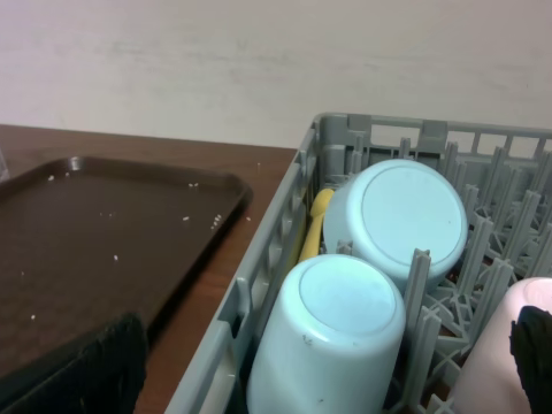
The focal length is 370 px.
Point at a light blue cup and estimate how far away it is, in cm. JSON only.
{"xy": [396, 213], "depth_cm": 28.4}
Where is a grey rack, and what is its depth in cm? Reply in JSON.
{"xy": [526, 207], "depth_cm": 35.8}
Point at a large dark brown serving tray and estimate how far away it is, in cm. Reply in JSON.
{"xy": [86, 239], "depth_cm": 39.2}
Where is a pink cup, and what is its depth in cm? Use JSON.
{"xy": [488, 391], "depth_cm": 17.5}
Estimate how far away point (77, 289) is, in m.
0.331
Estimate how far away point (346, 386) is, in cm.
15.2
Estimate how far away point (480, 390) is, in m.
0.180
